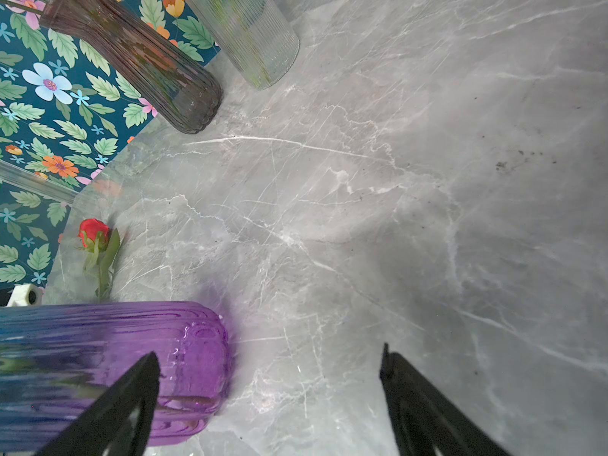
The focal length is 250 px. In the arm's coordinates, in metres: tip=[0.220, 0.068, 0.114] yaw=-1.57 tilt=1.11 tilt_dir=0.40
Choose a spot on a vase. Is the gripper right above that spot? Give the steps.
Vase: pixel (170, 79)
Spot straight below the gripper: (367, 367)
Gap right in the image: about -0.183 m
Gap up in the image: about 0.341 m
Image right, in the arm's axes = (cos(yaw), sin(yaw)) = (cos(-1.57), sin(-1.57)) = (0.001, -1.000)
Image up, in the arm's axes = (-sin(yaw), cos(yaw)) = (1.000, 0.001)
Move = gap right * image right + gap up * image up = -0.183 * (0.001, -1.000) + 0.341 * (1.000, 0.001) = (0.341, 0.183) m
New position = tip + move = (0.220, 0.068) + (0.341, 0.183) = (0.561, 0.251) m
Distance to move = sqrt(0.341^2 + 0.183^2) = 0.387 m
Lined up (within 0.02 m)? 0.387 >= 0.02, so no
